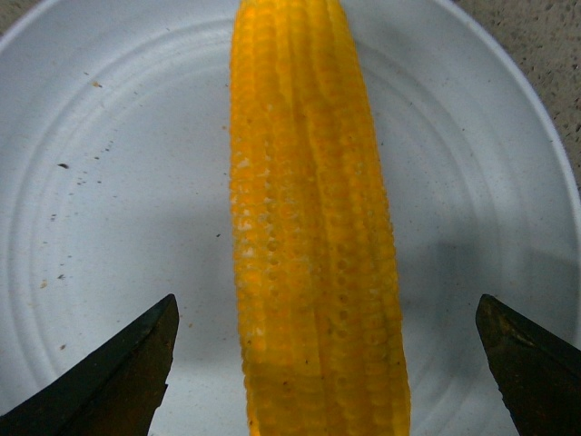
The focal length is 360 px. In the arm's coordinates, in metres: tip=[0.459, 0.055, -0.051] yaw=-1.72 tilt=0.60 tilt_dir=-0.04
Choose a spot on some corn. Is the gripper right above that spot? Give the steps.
Corn: at (325, 372)
Going straight down, the gripper lands at: (319, 303)
Gap right in the picture ≈ 0.001 m
Gap up in the picture ≈ -0.016 m
Picture right, in the arm's axes = (cos(yaw), sin(yaw)) = (cos(-1.72), sin(-1.72)) = (-0.149, -0.989)
Picture up, in the arm's axes = (-sin(yaw), cos(yaw)) = (0.989, -0.149)
Move = gap right × picture right + gap up × picture up = 0.001 × (-0.149, -0.989) + (-0.016) × (0.989, -0.149) = (-0.016, 0.001) m
Goal = tip + move = (0.459, 0.055) + (-0.016, 0.001) = (0.443, 0.056) m
Length of the move = √((-0.016)² + 0.001²) = 0.016 m
Lined up (within 0.02 m)? 0.016 < 0.02, so yes
